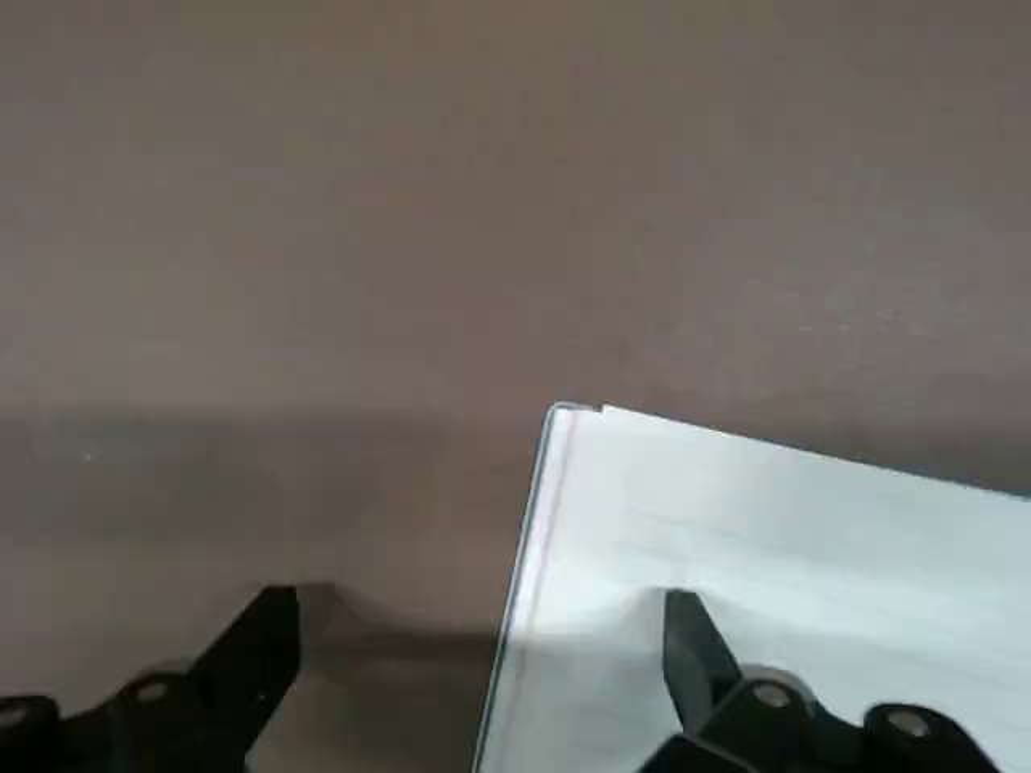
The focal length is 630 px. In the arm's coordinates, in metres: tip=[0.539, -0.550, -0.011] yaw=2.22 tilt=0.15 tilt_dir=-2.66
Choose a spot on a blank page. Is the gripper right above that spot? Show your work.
Blank page: pixel (878, 583)
Where the gripper would land: (485, 597)
Error right in the picture ≈ 0.089 m
Error up in the picture ≈ 0.006 m
Picture right, in the arm's axes = (cos(yaw), sin(yaw)) = (cos(2.22), sin(2.22)) = (-0.605, 0.797)
Picture up, in the arm's axes = (-sin(yaw), cos(yaw)) = (-0.797, -0.605)
Move = error right × picture right + error up × picture up = 0.089 × (-0.605, 0.797) + 0.006 × (-0.797, -0.605) = (-0.059, 0.067) m
Goal = tip + move = (0.539, -0.550) + (-0.059, 0.067) = (0.480, -0.483) m
Distance to move = √((-0.059)² + 0.067²) = 0.089 m
Lined up (within 0.02 m)? 0.089 ≥ 0.02, so no
